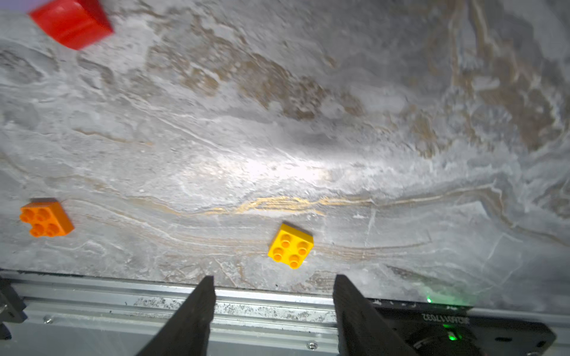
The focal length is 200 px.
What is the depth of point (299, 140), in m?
0.149
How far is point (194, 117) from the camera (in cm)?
14.8
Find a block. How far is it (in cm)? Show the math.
Location: (291, 245)
Edge pixels: (274, 240), (307, 255)
Size in the image = sqrt((307 - 274)**2 + (255 - 240)**2) = 36 px
Real size ~ 3.2 cm
Depth = focal length * real size / size in the image = 200 * 3.2 / 36 = 17.8 cm
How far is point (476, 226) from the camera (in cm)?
16.6
